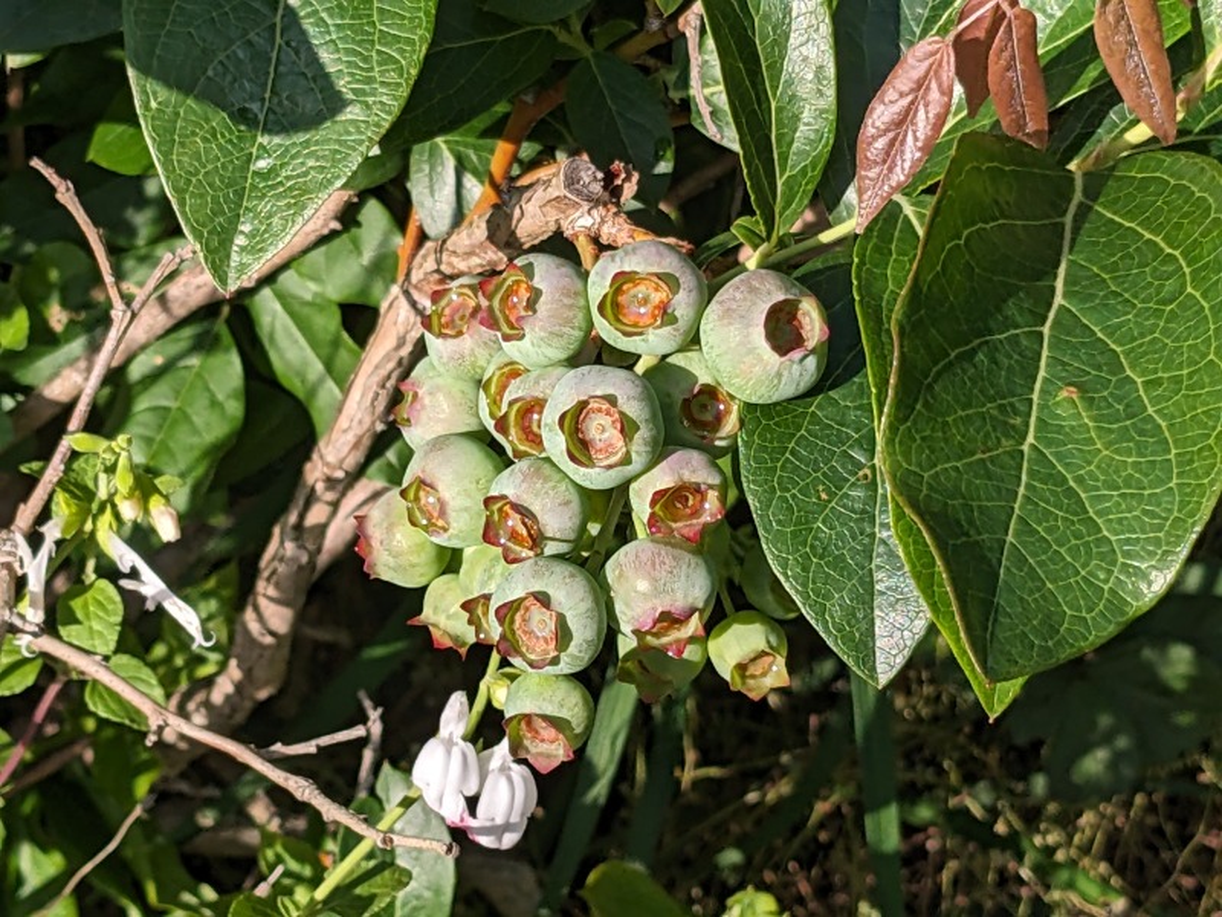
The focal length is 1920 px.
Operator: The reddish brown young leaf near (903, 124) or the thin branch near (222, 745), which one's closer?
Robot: The reddish brown young leaf is closest.
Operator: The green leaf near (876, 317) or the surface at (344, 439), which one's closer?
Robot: The green leaf near (876, 317) is closest.
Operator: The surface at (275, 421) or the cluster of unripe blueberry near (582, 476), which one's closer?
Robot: The cluster of unripe blueberry near (582, 476) is closest.
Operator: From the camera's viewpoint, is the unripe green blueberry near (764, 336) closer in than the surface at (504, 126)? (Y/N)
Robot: Y
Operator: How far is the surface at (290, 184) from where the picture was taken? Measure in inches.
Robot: Around 6.7 in.
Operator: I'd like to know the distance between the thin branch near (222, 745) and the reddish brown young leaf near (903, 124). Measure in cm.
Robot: It comes to 11.1 cm.
